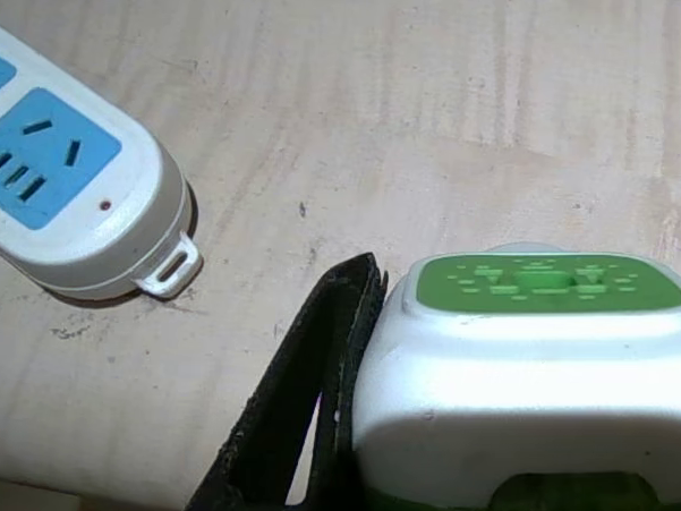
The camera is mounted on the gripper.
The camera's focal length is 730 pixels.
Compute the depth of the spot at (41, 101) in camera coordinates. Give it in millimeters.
Roughly 225 millimetres.
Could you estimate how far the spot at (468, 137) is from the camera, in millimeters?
Roughly 238 millimetres.
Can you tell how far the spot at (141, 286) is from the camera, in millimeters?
Roughly 222 millimetres.
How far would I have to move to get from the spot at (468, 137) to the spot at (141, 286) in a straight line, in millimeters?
Roughly 110 millimetres.
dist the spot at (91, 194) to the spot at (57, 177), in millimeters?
Roughly 11 millimetres.
